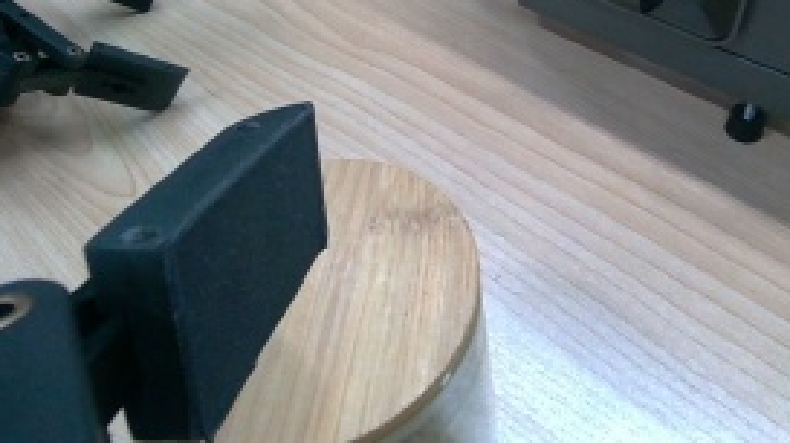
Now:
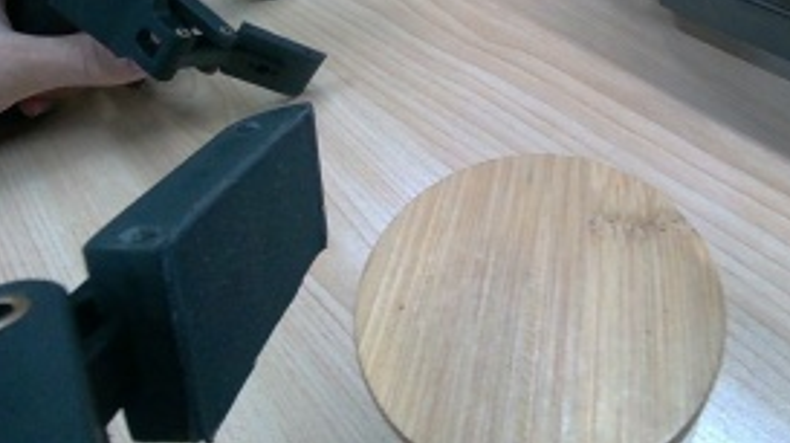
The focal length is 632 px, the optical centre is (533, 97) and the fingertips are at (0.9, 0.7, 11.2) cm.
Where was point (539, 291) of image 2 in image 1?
[314, 285]
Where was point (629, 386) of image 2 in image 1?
[380, 362]
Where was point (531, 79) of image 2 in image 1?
[396, 82]
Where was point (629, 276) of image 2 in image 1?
[398, 265]
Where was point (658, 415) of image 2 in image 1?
[402, 384]
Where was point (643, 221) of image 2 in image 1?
[420, 215]
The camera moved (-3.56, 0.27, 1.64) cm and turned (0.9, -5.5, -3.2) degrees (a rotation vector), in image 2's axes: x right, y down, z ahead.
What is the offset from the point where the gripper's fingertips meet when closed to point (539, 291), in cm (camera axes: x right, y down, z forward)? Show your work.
In image 1: (314, 285)
Lens distortion: small
With the camera's turn undone = (314, 285) rotated by (-0.9, 5.5, 3.2) degrees = (369, 280)
Disparity in x = 369 - 539 = -170 px
Pixels from centre = 369 - 533 = -164 px
Depth = (focal length · move right - pixels from centre · move ahead) / disparity = (632 · (-3.56) - (-164) · 1.64) / (-170) = (-2249.92 - (-268.96)) / (-170) = -1980.96 / (-170) = 11.7 cm
Right of the camera = (x - centre x) · depth / focal length = (539 - 533) · 11.7 / 632 = 0.1 cm
Down from the camera = (y - centre y) · depth / focal length = (291 - 97) · 11.7 / 632 = 3.6 cm
Offset = (right, down, depth) - fingertips = (0.1, 3.6, 11.7) - (0.9, 0.7, 11.2) = (-0.8, 2.9, 0.5) cm
Between the fingers? no
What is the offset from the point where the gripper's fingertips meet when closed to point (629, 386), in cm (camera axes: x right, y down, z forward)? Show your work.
In image 1: (380, 362)
Lens distortion: small
With the camera's turn undone = (380, 362) rotated by (-0.9, 5.5, 3.2) degrees = (428, 361)
Disparity in x = 428 - 629 = -201 px
Pixels from centre = 428 - 533 = -105 px
Depth = (focal length · move right - pixels from centre · move ahead) / disparity = (632 · (-3.56) - (-105) · 1.64) / (-201) = (-2249.92 - (-172.2)) / (-201) = -2077.72 / (-201) = 10.3 cm
Right of the camera = (x - centre x) · depth / focal length = (629 - 533) · 10.3 / 632 = 1.6 cm
Down from the camera = (y - centre y) · depth / focal length = (386 - 97) · 10.3 / 632 = 4.7 cm
Offset = (right, down, depth) - fingertips = (1.6, 4.7, 10.3) - (0.9, 0.7, 11.2) = (0.7, 4.0, -0.9) cm
Between the fingers? no
